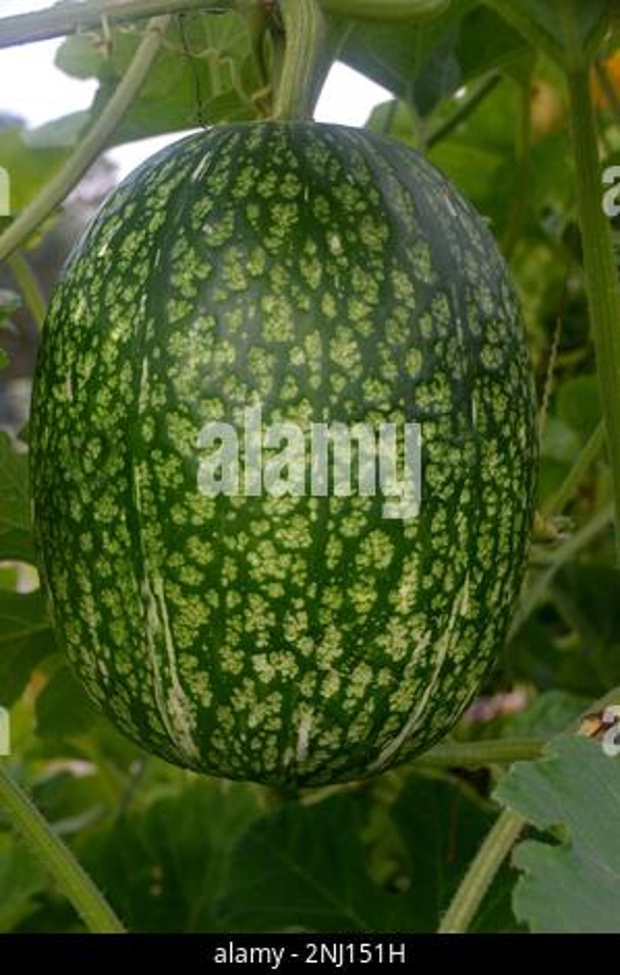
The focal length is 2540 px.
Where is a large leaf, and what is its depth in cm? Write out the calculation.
Position in the image: (343, 866)
Edges: (224, 884), (509, 872)
Size in pixels = sqrt((509 - 224)^2 + (884 - 872)^2) = 285 px
Physical size ≈ 14.6 cm
Depth = focal length * physical size / size in pixels = 2540 * 14.6 / 285 = 130.1 cm
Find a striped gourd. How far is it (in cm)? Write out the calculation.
Position in the image: (299, 347)
Edges: (274, 776), (287, 123)
Size in pixels = sqrt((287 - 274)^2 + (776 - 123)^2) = 653 px
Physical size ≈ 23.8 cm
Depth = focal length * physical size / size in pixels = 2540 * 23.8 / 653 = 92.6 cm
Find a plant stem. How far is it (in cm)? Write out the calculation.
Position in the image: (482, 872)
Edges: (448, 932), (515, 814)
Size in pixels = sqrt((515 - 448)^2 + (932 - 814)^2) = 136 px
Physical size ≈ 5.2 cm
Depth = focal length * physical size / size in pixels = 2540 * 5.2 / 136 = 97.1 cm
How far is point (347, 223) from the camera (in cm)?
92.6
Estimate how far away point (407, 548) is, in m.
0.92
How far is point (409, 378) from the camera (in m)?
0.91
